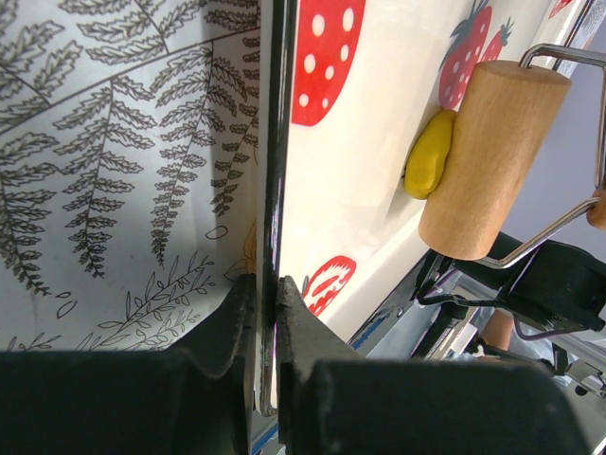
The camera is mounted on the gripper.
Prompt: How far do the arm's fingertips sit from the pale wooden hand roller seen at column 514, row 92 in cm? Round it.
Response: 13 centimetres

